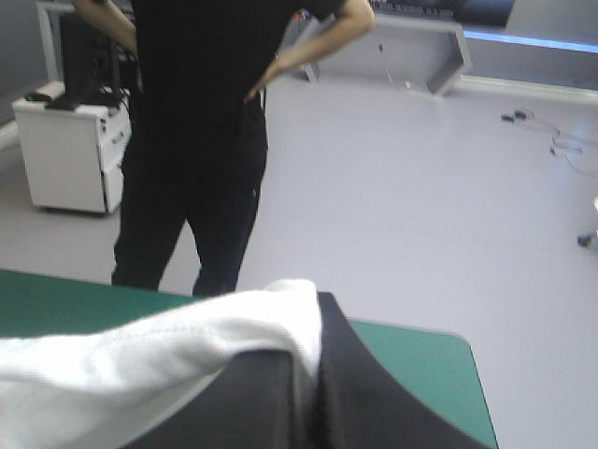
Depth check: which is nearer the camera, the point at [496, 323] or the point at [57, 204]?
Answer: the point at [496, 323]
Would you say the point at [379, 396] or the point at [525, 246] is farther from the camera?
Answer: the point at [525, 246]
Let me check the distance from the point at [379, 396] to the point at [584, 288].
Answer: approx. 8.7ft
